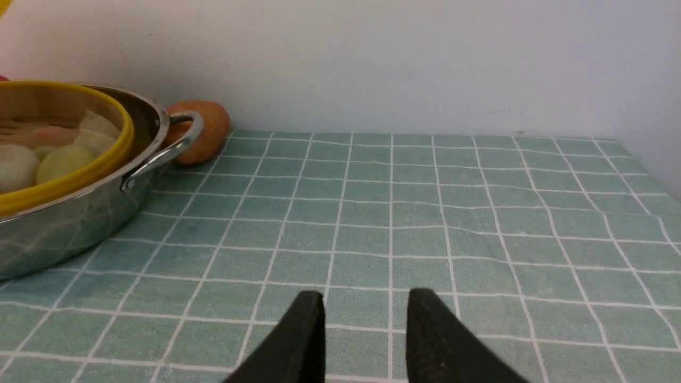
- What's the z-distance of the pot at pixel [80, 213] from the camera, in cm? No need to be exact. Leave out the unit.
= 36
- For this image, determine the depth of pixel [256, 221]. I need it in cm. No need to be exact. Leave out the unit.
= 43
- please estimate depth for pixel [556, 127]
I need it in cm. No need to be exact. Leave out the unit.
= 56
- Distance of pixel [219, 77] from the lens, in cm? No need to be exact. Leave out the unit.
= 55
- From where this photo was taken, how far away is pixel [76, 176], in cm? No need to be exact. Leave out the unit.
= 36
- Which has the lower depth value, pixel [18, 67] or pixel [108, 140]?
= pixel [108, 140]
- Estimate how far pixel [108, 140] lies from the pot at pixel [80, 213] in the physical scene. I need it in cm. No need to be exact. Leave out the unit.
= 11
